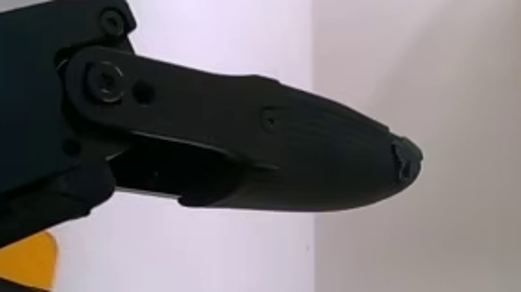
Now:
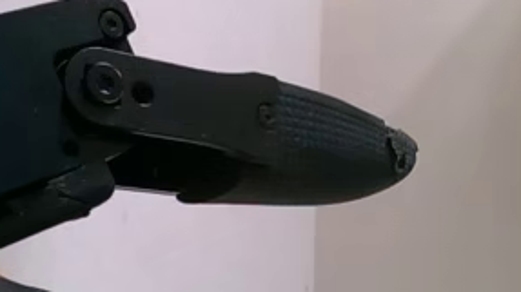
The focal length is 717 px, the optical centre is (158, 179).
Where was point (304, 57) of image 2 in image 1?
[293, 24]
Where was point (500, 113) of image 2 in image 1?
[491, 70]
